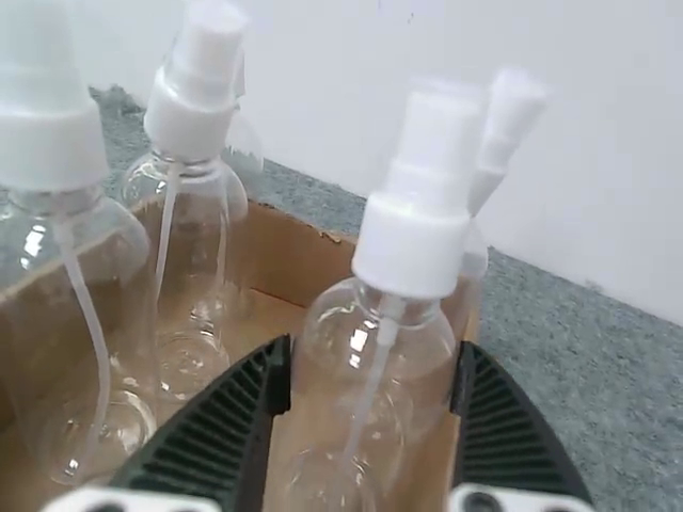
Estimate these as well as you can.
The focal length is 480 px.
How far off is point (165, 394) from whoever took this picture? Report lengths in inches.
about 7.7 inches

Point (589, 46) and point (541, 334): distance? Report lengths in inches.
about 6.6 inches

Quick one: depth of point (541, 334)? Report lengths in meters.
about 0.268 meters

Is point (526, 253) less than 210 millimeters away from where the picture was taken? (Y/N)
N

